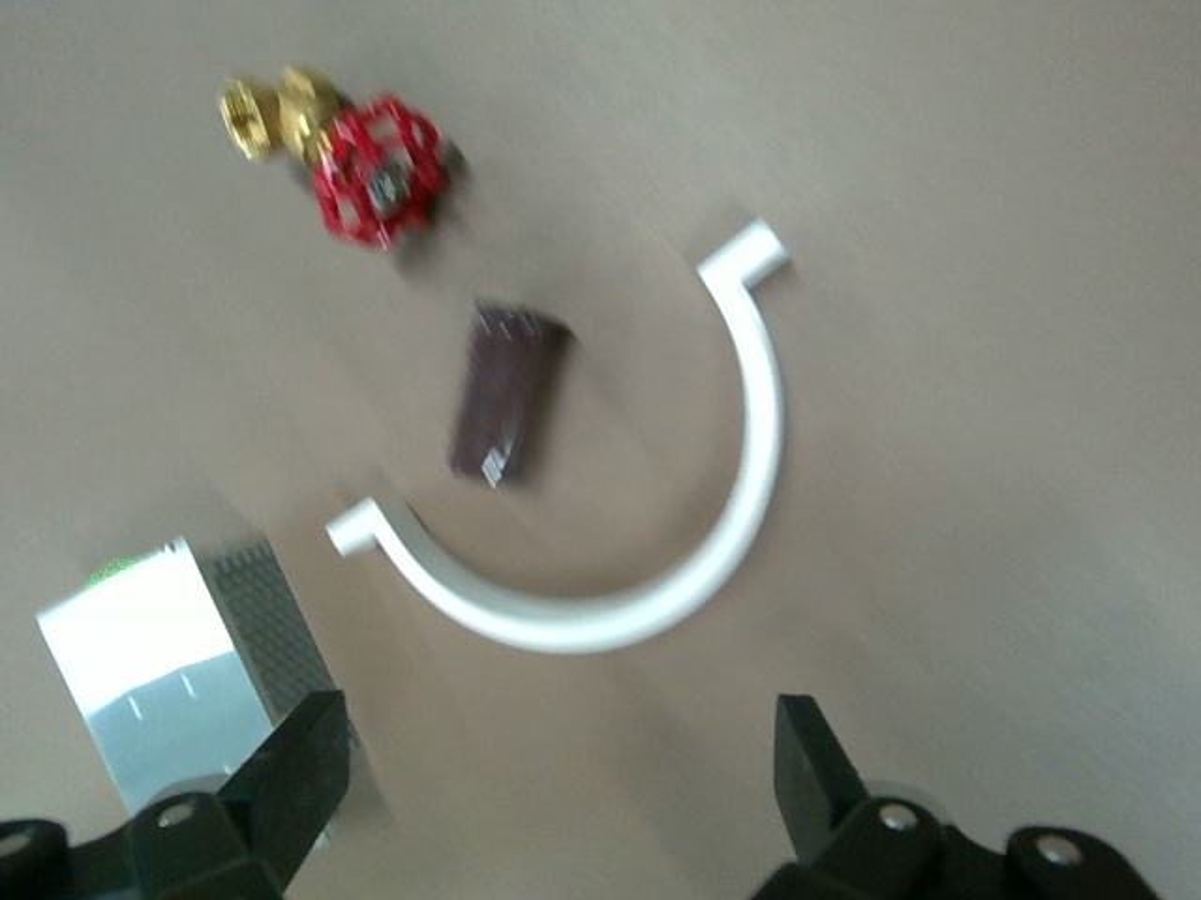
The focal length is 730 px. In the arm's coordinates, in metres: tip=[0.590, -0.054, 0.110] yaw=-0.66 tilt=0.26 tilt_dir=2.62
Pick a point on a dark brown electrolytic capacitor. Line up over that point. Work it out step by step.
Dark brown electrolytic capacitor: pixel (518, 345)
Going straight down, the gripper lands at: (649, 597)
Gap right in the picture ~ -0.044 m
Gap up in the picture ~ 0.090 m
Picture right, in the arm's axes = (cos(yaw), sin(yaw)) = (cos(-0.66), sin(-0.66)) = (0.790, -0.613)
Picture up, in the arm's axes = (-sin(yaw), cos(yaw)) = (0.613, 0.790)
Move = gap right * picture right + gap up * picture up = -0.044 * (0.790, -0.613) + 0.090 * (0.613, 0.790) = (0.020, 0.098) m
Target = tip + move = (0.590, -0.054) + (0.020, 0.098) = (0.610, 0.044) m
Distance to move = sqrt(0.020**2 + 0.098**2) = 0.100 m
Lined up before the move (within 0.02 m)? 0.100 >= 0.02, so no
